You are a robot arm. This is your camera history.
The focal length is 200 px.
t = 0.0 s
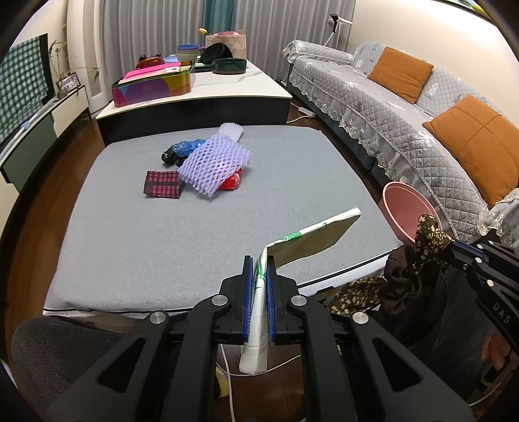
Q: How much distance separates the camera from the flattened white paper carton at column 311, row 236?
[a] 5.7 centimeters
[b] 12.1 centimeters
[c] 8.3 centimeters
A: b
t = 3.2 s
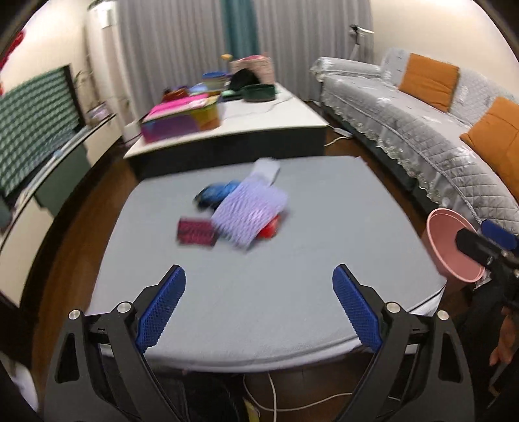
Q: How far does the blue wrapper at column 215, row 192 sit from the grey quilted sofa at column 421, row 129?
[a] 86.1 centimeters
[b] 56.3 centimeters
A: a
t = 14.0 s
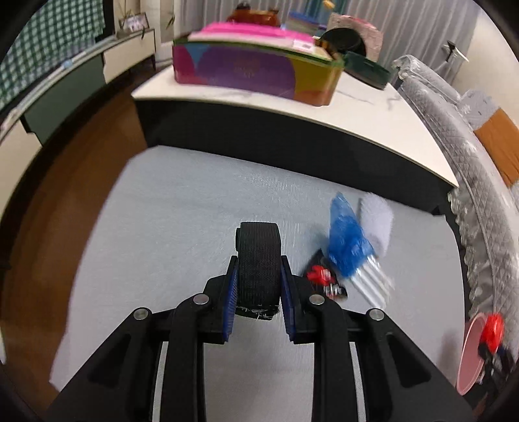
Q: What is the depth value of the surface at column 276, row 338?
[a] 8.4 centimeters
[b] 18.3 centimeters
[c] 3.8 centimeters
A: b
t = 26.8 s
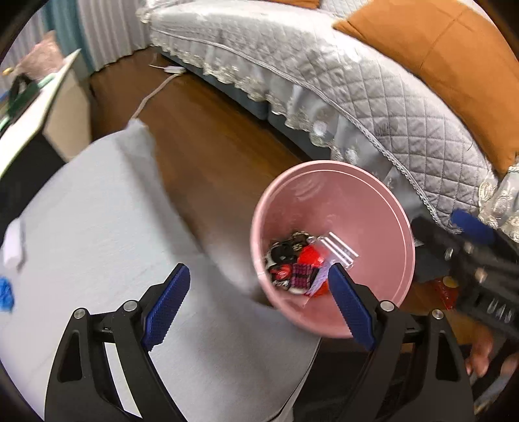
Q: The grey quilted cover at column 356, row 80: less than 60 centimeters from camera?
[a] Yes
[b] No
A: a
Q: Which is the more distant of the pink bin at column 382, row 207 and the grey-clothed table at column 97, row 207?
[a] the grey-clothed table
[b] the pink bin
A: b
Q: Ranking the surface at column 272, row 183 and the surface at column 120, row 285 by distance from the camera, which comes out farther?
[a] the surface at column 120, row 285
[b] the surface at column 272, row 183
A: b
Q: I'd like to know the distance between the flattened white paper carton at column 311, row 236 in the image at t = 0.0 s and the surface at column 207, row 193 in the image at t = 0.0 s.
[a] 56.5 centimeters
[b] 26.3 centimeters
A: b
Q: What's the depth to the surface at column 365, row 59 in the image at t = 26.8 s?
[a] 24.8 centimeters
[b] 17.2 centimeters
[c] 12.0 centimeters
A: a
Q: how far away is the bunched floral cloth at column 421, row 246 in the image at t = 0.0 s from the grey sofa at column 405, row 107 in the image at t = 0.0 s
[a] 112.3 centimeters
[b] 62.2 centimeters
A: a
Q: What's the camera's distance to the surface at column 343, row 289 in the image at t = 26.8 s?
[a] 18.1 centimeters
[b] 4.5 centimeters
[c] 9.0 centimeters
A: c
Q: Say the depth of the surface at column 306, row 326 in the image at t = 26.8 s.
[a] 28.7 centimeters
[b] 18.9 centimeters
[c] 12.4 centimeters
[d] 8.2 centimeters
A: b
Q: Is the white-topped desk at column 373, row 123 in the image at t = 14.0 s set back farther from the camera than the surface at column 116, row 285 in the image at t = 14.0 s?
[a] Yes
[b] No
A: a
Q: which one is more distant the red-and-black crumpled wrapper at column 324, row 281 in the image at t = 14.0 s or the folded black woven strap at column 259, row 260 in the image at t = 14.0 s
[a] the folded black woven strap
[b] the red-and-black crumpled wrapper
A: b
